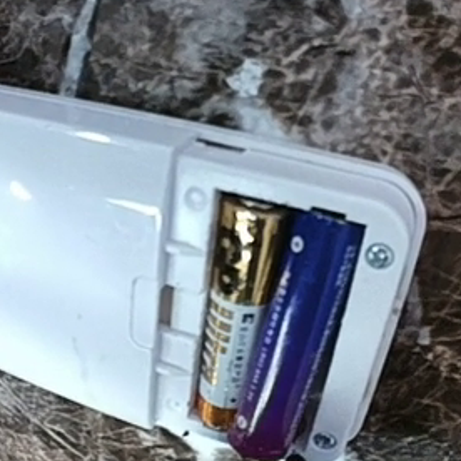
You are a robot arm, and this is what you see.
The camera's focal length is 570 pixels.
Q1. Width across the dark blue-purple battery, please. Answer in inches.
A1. 0.4 inches

